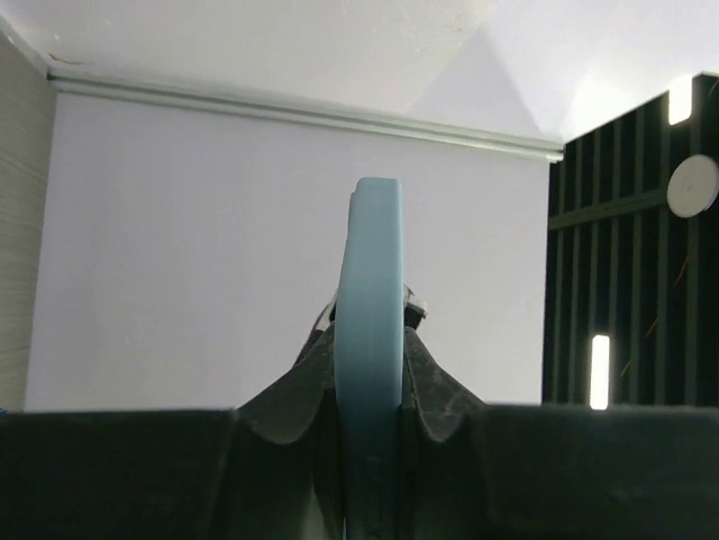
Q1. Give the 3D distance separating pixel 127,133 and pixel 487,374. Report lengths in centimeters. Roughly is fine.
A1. 80

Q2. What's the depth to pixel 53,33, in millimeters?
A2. 673

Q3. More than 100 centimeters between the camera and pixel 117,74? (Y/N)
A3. N

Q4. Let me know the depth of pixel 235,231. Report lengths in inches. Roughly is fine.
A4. 34

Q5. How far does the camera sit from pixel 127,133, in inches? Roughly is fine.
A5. 33

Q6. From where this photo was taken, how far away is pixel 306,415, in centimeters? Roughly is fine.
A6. 8

